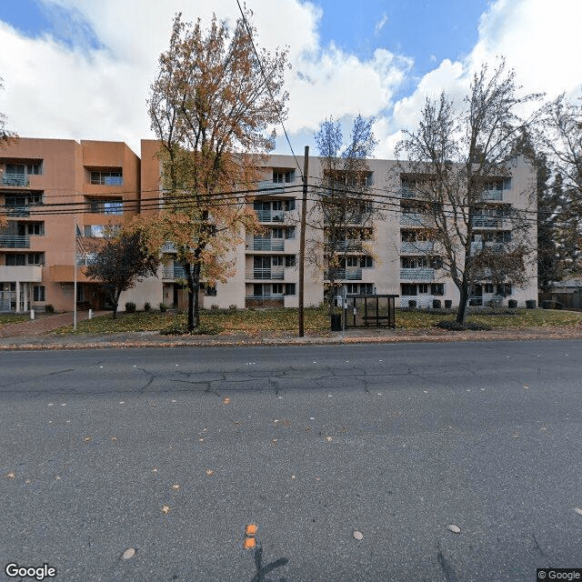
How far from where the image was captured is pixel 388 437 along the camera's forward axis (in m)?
3.88

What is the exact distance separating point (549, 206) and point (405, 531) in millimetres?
29778

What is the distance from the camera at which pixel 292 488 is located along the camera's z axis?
114 inches

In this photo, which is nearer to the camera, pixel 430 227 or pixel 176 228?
pixel 176 228

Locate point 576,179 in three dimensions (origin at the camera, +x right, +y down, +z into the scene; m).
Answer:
(17.70, -6.89, 18.52)

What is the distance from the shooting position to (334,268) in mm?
21047

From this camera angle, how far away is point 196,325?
48.3 feet

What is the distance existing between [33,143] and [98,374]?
27976mm

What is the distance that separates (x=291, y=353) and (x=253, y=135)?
431 inches

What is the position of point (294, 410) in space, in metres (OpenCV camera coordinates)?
(0.05, 1.93, 4.82)

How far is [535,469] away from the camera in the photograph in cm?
315

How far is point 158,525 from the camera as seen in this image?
2428mm

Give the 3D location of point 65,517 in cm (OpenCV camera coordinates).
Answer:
(-189, 189, 250)

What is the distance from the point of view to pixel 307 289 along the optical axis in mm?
26516

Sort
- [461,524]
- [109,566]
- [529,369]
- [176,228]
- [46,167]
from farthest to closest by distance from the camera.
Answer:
1. [46,167]
2. [176,228]
3. [529,369]
4. [461,524]
5. [109,566]

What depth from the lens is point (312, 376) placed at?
269 inches

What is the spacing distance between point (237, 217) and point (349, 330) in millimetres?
7743

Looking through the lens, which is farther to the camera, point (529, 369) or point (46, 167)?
point (46, 167)

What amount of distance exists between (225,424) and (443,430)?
303cm

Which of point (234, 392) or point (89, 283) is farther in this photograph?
point (89, 283)

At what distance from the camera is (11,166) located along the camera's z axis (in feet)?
83.4

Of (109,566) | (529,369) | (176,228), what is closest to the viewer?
(109,566)

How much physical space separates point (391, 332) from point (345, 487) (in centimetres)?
1243
